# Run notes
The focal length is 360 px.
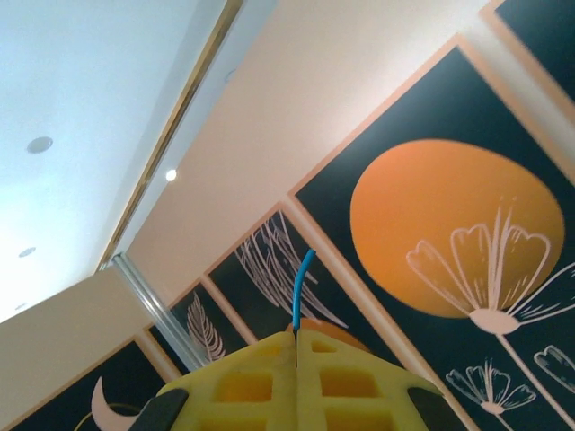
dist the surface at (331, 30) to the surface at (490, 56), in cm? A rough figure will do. 19
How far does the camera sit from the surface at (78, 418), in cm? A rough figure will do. 79
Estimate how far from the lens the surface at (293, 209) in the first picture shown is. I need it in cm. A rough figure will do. 60
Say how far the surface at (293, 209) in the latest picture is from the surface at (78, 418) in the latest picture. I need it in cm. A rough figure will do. 70
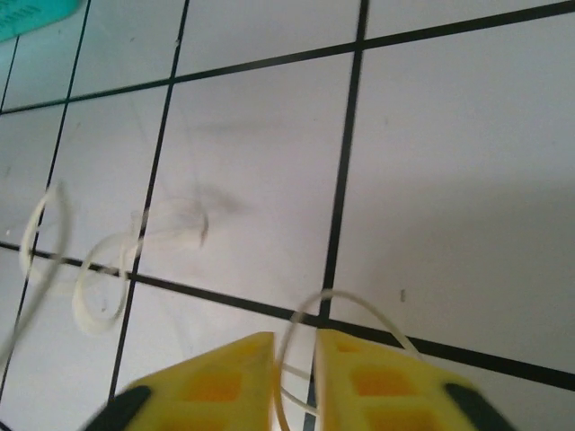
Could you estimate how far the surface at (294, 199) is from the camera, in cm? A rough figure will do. 13
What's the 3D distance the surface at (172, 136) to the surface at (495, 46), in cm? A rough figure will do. 14
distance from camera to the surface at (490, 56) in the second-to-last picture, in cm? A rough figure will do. 37
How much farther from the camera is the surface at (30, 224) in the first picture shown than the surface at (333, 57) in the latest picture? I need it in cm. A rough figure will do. 233
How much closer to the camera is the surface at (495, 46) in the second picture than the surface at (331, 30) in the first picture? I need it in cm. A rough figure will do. 34
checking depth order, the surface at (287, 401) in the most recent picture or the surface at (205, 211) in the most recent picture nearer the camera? surface at (287, 401) in the most recent picture
